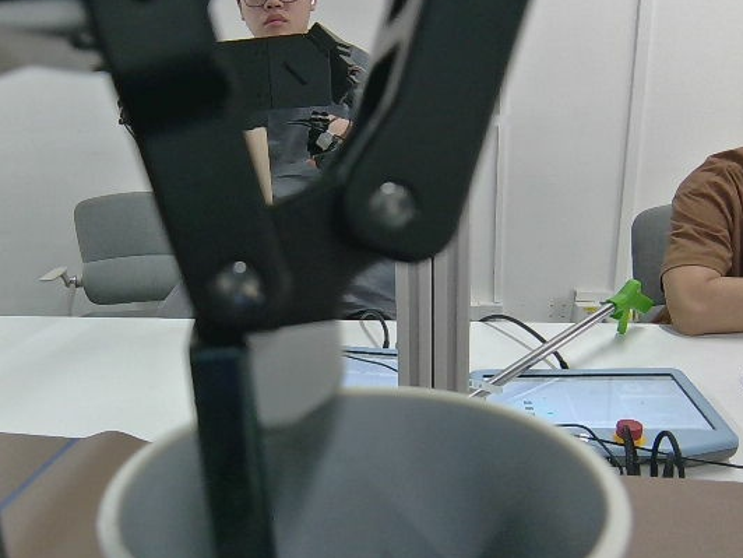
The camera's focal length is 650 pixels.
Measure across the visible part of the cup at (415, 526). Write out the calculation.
Physical span ≈ 8.4 cm
Opposite edges: (98, 526), (629, 526)
Apparent span = 629 - 98 = 531 px
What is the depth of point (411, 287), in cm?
54.2
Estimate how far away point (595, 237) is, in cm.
232.5
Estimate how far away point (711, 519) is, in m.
0.519
